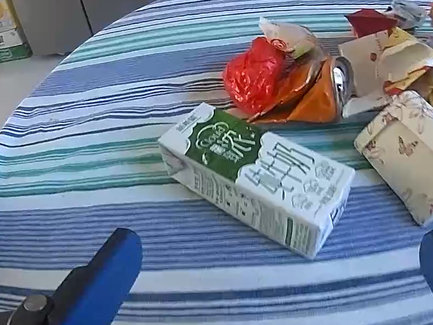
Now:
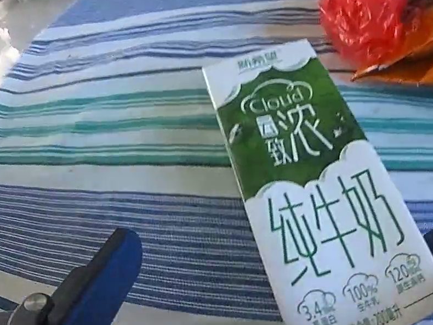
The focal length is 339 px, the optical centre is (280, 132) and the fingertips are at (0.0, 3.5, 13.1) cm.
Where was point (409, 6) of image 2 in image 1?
[287, 69]
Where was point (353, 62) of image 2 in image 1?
[247, 112]
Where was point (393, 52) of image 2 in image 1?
[267, 103]
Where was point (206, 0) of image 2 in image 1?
[148, 76]
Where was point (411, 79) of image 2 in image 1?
[281, 119]
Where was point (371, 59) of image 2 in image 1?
[255, 108]
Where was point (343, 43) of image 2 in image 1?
[238, 100]
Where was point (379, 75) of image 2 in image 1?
[261, 119]
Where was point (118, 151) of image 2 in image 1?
[96, 181]
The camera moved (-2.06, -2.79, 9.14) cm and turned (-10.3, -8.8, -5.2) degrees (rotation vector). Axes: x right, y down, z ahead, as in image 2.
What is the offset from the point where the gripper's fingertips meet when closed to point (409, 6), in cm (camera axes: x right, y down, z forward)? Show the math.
Match in image 1: (287, 69)
Lens distortion: too large to triangulate
Depth ≈ 16.7 cm
Right of the camera ≈ 7.0 cm
Down from the camera ≈ -6.9 cm
From the fingertips = (right, down, depth) - fingertips = (7.0, -6.9, 16.7) - (0.0, 3.5, 13.1) = (7.0, -10.4, 3.6) cm
Between the fingers? no
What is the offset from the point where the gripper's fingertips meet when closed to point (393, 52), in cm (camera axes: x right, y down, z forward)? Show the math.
Match in image 1: (267, 103)
Lens distortion: too large to triangulate
Depth ≈ 15.6 cm
Right of the camera ≈ 5.5 cm
Down from the camera ≈ -3.9 cm
From the fingertips = (right, down, depth) - fingertips = (5.5, -3.9, 15.6) - (0.0, 3.5, 13.1) = (5.5, -7.4, 2.5) cm
Between the fingers? no
